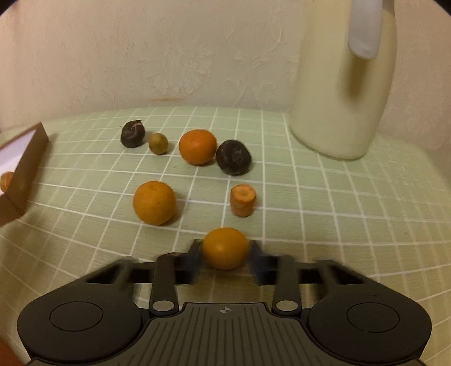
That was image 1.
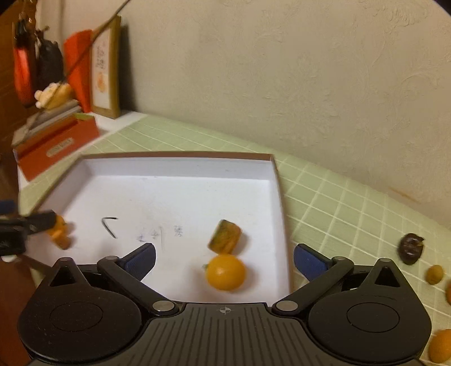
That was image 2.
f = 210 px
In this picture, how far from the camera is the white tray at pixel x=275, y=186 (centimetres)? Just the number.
25.4
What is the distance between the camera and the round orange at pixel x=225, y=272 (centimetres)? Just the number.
17.0
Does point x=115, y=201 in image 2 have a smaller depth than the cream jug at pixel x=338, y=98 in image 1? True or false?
False
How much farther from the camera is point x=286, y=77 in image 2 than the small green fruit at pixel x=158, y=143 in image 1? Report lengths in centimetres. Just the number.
6.9
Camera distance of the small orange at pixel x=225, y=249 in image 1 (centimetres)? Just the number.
12.4
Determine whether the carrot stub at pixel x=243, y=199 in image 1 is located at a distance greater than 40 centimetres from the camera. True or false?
False
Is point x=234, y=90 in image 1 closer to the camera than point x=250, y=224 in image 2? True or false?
False
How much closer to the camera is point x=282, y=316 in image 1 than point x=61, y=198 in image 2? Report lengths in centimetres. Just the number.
21.4
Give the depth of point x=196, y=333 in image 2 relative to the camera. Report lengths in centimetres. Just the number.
4.7
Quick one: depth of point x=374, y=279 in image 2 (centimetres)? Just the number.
6.2
